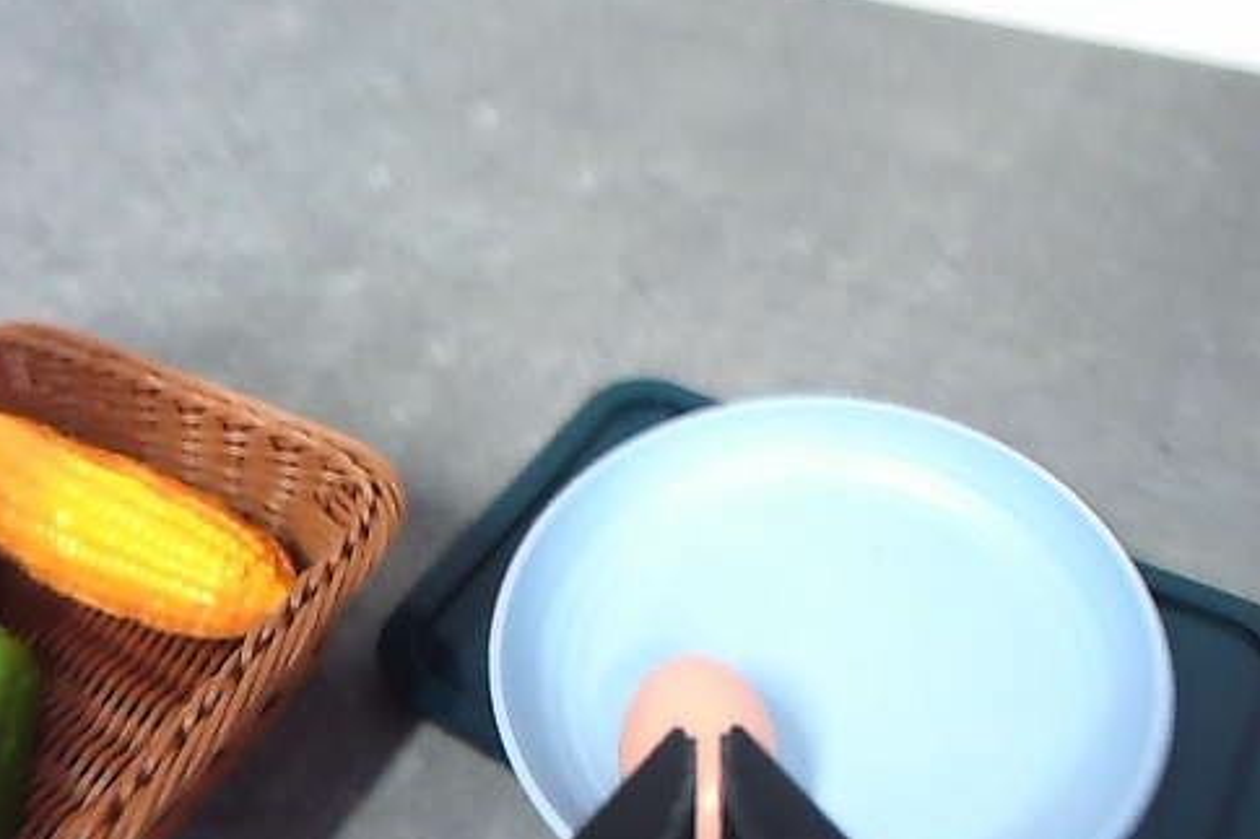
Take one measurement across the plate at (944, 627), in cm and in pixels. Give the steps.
True span ≈ 20.0 cm
Opposite edges: (509, 565), (1171, 734)
Span in pixels = sqrt((1171 - 509)^2 + (734 - 565)^2) = 683 px
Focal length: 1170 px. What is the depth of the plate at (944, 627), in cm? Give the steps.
Depth = focal length * true span / span in pixels = 1170 * 20.0 / 683 = 34.3 cm
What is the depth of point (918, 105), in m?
0.602
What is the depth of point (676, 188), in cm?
56.1
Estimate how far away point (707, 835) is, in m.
0.116
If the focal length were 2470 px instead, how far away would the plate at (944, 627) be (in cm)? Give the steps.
Depth = focal length * true span / span in pixels = 2470 * 20.0 / 683 = 72.3 cm
